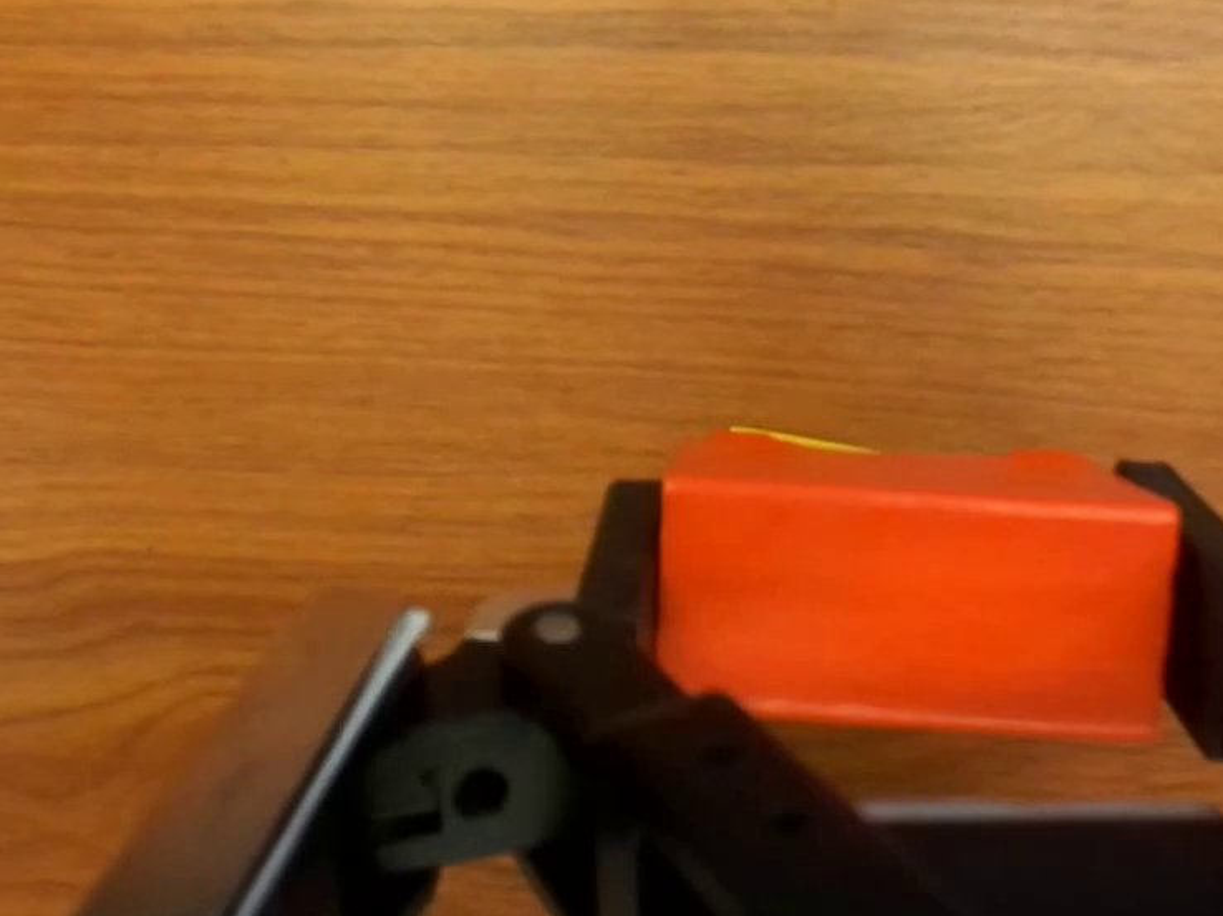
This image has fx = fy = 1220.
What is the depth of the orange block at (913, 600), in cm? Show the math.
Actual size ≈ 3.4 cm
Opposite edges: (906, 725), (923, 456)
Size in the image = √((923 - 906)² + (725 - 456)²) = 270 px
Distance from the camera = focal length × actual size / size in the image = 1220 × 3.4 / 270 = 15.4 cm
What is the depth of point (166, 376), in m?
0.251
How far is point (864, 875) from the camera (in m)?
0.079
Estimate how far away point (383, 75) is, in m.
0.243
